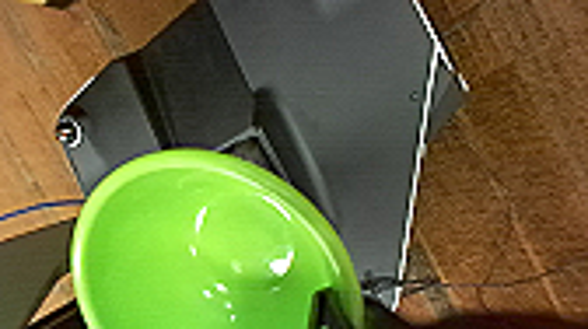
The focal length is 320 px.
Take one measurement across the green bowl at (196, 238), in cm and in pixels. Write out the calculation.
Physical size: about 10.4 cm
Endpoints: (75, 238), (337, 238)
Size in pixels = 337 - 75 = 262 px
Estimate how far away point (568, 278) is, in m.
0.630
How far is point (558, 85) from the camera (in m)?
0.567
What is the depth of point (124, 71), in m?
0.531
